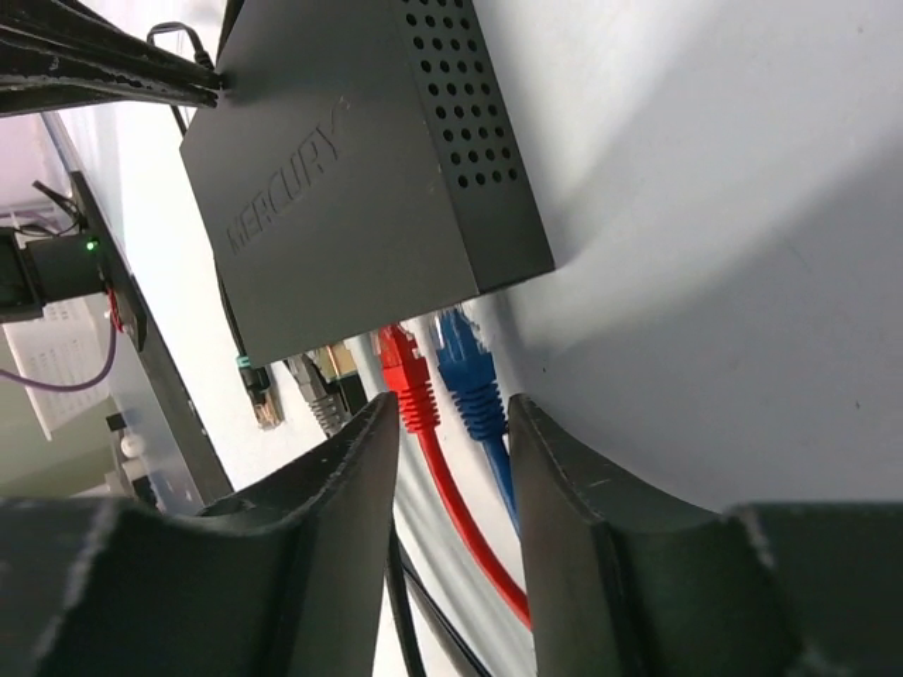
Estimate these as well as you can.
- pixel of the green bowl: not in this picture
- lateral correction for the blue plug at <470, 374>: right: 0.4 cm
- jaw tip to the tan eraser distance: not in frame
- the red plug at <407, 374> L/R of the fingertips: left
